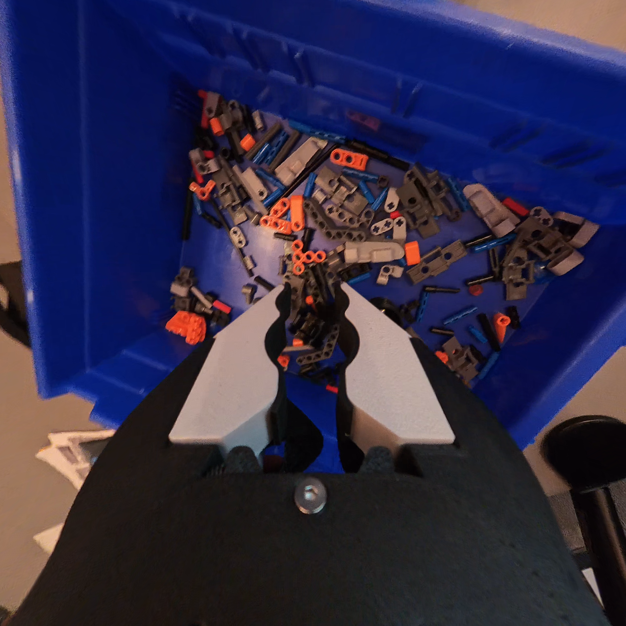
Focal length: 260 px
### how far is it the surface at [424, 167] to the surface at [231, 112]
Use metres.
0.126 metres

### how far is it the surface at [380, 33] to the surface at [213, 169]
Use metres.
0.139 metres

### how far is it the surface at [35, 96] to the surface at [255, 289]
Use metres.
0.146 metres

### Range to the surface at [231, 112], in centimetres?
16.5 centimetres

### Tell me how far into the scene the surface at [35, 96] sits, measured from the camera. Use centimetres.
10.6 centimetres

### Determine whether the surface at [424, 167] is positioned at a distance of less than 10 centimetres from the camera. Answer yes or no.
no

